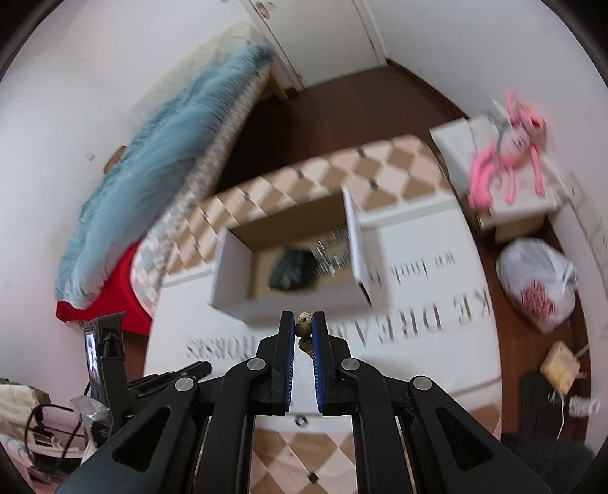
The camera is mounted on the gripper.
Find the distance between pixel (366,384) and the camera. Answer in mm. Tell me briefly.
66 mm or so.
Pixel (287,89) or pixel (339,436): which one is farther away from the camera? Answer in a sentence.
That's pixel (287,89).
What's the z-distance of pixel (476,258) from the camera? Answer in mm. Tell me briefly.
Roughly 223 mm from the viewpoint.
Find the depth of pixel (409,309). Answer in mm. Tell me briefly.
Depth: 234 mm.
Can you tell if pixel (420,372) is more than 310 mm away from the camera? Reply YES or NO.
NO.
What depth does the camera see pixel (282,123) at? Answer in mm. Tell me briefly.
1588 mm or so.
